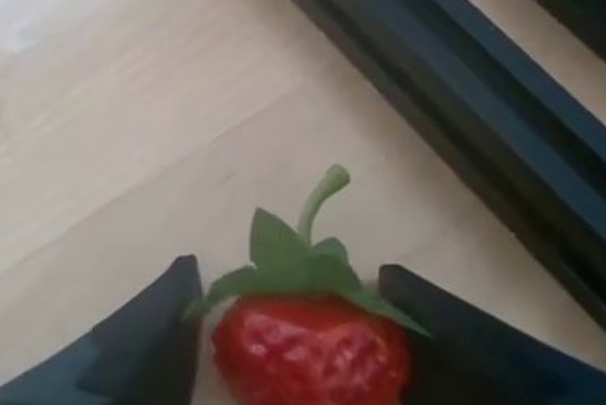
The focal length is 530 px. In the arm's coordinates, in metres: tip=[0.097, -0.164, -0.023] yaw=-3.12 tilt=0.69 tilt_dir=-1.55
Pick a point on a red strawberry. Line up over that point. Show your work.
Red strawberry: at (309, 366)
Where the gripper would land: (301, 287)
Offset right in the picture ≈ -0.001 m
Offset up in the picture ≈ -0.017 m
Picture right, in the arm's axes = (cos(yaw), sin(yaw)) = (cos(-3.12), sin(-3.12)) = (-1.000, -0.022)
Picture up, in the arm's axes = (-sin(yaw), cos(yaw)) = (0.022, -1.000)
Move = offset right × picture right + offset up × picture up = -0.001 × (-1.000, -0.022) + (-0.017) × (0.022, -1.000) = (0.001, 0.017) m
Goal = tip + move = (0.097, -0.164) + (0.001, 0.017) = (0.098, -0.147) m
Length of the move = √(0.001² + 0.017²) = 0.017 m
Lined up before moving (within 0.02 m)? 0.017 < 0.02, so yes
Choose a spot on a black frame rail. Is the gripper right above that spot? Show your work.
Black frame rail: at (493, 114)
Where the gripper would land: (301, 287)
Offset right in the picture ≈ 0.042 m
Offset up in the picture ≈ 0.035 m
Picture right, in the arm's axes = (cos(yaw), sin(yaw)) = (cos(-3.12), sin(-3.12)) = (-1.000, -0.022)
Picture up, in the arm's axes = (-sin(yaw), cos(yaw)) = (0.022, -1.000)
Move = offset right × picture right + offset up × picture up = 0.042 × (-1.000, -0.022) + 0.035 × (0.022, -1.000) = (-0.041, -0.036) m
Goal = tip + move = (0.097, -0.164) + (-0.041, -0.036) = (0.056, -0.200) m
Length of the move = √((-0.041)² + (-0.036)²) = 0.055 m
Lined up (within 0.02 m)? 0.055 ≥ 0.02, so no
